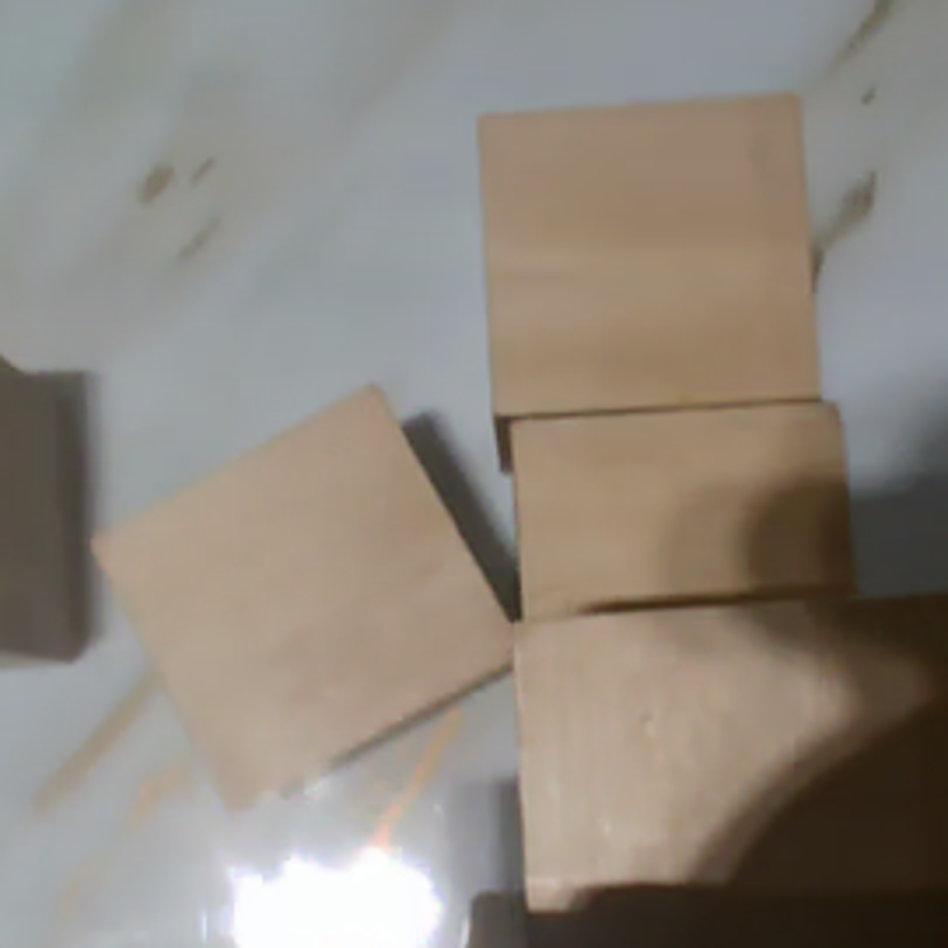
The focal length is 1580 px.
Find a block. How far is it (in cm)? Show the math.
Pixel: (299, 585)
Endpoints: (163, 680), (453, 518)
Apparent size = √((453 - 163)² + (680 - 518)²) = 332 px
Actual size ≈ 6.0 cm
Distance = focal length · actual size / apparent size = 1580 · 6.0 / 332 = 28.6 cm
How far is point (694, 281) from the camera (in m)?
0.292
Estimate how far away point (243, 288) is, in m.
0.354
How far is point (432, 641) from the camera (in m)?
0.284
